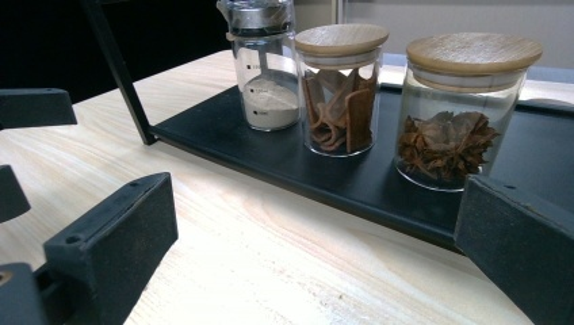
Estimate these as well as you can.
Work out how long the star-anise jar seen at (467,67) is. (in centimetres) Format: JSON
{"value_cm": 9.8}

